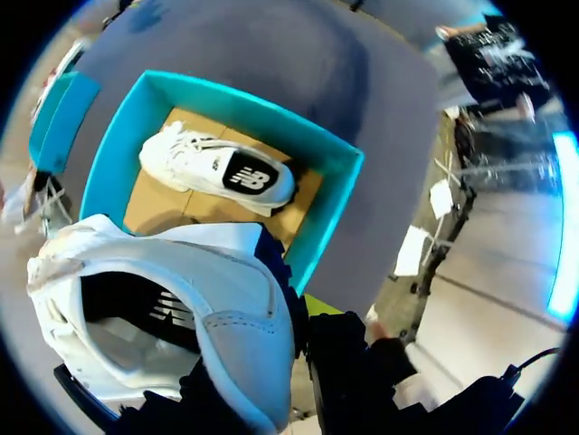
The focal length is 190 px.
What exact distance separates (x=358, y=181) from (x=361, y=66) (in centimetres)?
32.0

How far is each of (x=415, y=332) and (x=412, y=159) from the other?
1835 millimetres

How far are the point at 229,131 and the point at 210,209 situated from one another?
152mm

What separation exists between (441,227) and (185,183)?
181.9 cm

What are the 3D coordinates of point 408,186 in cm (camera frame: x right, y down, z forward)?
(28.0, -8.3, 37.7)

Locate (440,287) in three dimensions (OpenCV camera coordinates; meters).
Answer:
(1.170, 0.506, 1.062)

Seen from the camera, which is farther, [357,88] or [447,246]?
[447,246]

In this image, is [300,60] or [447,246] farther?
[447,246]

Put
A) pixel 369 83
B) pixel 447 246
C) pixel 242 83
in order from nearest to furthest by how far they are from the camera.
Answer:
1. pixel 242 83
2. pixel 369 83
3. pixel 447 246

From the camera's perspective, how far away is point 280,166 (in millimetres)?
231

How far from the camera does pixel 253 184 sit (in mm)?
229

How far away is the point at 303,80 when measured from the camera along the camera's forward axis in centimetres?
33.4

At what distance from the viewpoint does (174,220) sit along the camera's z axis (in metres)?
0.322

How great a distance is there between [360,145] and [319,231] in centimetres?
23.9

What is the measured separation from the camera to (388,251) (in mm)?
382

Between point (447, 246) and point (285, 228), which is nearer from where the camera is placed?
point (285, 228)

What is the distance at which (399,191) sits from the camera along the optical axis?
0.374m

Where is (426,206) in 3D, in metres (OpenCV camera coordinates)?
(1.102, -0.124, 1.231)

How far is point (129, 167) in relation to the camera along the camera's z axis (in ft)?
0.881

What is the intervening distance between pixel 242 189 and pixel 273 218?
12.0 centimetres

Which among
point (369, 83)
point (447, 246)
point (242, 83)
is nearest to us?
point (242, 83)

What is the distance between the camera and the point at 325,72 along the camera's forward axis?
336 mm

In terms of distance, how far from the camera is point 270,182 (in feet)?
0.742
